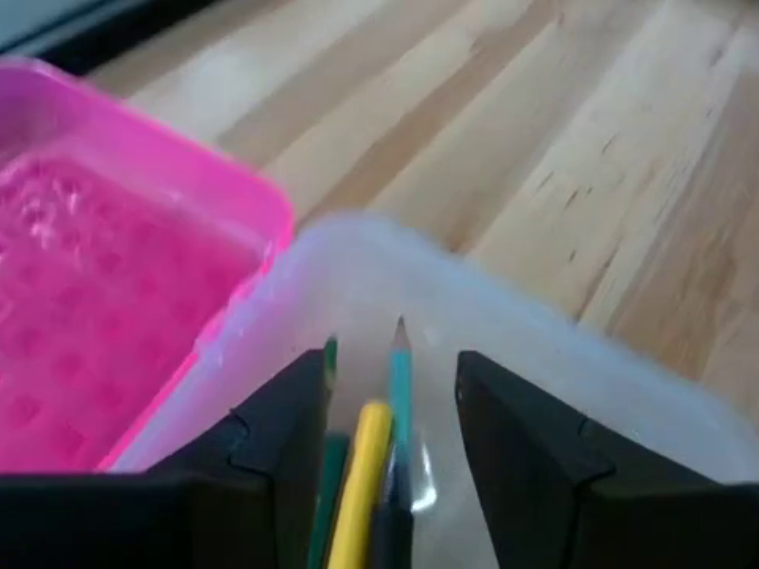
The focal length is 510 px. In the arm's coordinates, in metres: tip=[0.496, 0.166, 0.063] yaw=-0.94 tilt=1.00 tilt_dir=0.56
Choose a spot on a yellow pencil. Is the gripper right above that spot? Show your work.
Yellow pencil: pixel (361, 481)
Going straight down, the gripper lands at: (375, 445)
Offset right in the picture ≈ -0.004 m
Offset up in the picture ≈ -0.009 m
Picture right, in the arm's axes = (cos(yaw), sin(yaw)) = (cos(-0.94), sin(-0.94)) = (0.590, -0.808)
Picture up, in the arm's axes = (-sin(yaw), cos(yaw)) = (0.808, 0.590)
Move = offset right × picture right + offset up × picture up = -0.004 × (0.590, -0.808) + (-0.009) × (0.808, 0.590) = (-0.010, -0.002) m
New position = tip + move = (0.496, 0.166) + (-0.010, -0.002) = (0.486, 0.164) m
Distance to move = √((-0.010)² + (-0.002)²) = 0.010 m
Lined up (within 0.02 m)? 0.010 < 0.02, so yes
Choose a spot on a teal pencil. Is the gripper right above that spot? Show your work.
Teal pencil: pixel (400, 380)
Going straight down, the gripper lands at: (375, 445)
Offset right in the picture ≈ 0.009 m
Offset up in the picture ≈ 0.024 m
Picture right, in the arm's axes = (cos(yaw), sin(yaw)) = (cos(-0.94), sin(-0.94)) = (0.590, -0.808)
Picture up, in the arm's axes = (-sin(yaw), cos(yaw)) = (0.808, 0.590)
Move = offset right × picture right + offset up × picture up = 0.009 × (0.590, -0.808) + 0.024 × (0.808, 0.590) = (0.025, 0.007) m
New position = tip + move = (0.496, 0.166) + (0.025, 0.007) = (0.521, 0.173) m
Distance to move = √(0.025² + 0.007²) = 0.026 m
Lined up (within 0.02 m)? 0.026 ≥ 0.02, so no
